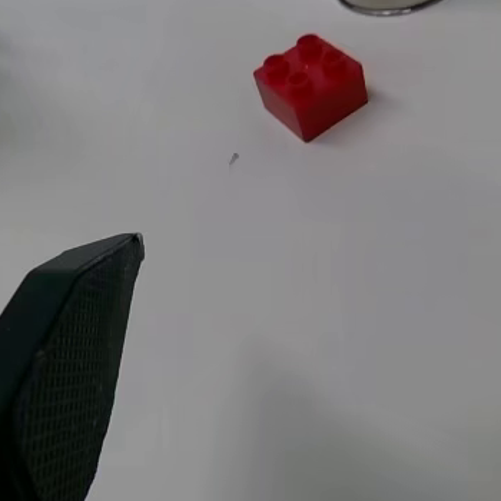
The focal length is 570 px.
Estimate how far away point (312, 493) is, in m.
0.118
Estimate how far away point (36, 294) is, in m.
0.071
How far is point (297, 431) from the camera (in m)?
0.130
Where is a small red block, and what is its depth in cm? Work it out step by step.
Location: (311, 85)
Edges: (271, 110), (350, 59)
Span in pixels = √((350 - 271)² + (110 - 59)²) = 94 px
Physical span ≈ 3.6 cm
Distance = focal length × physical span / span in pixels = 570 × 3.6 / 94 = 21.8 cm
